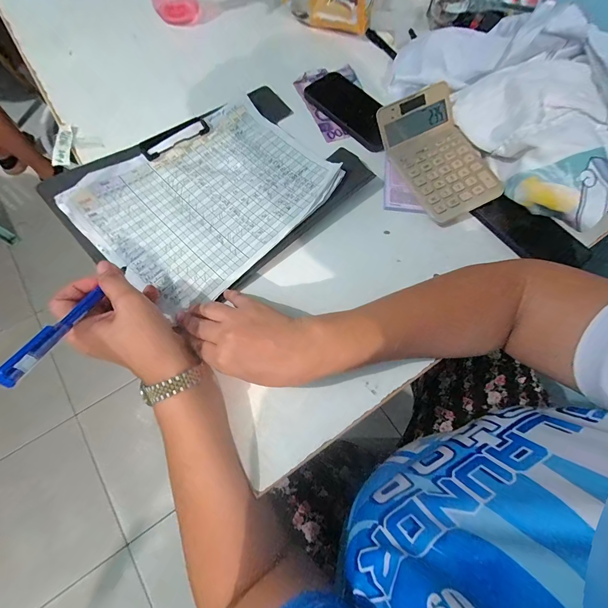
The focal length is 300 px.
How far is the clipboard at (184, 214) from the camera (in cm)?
38.0
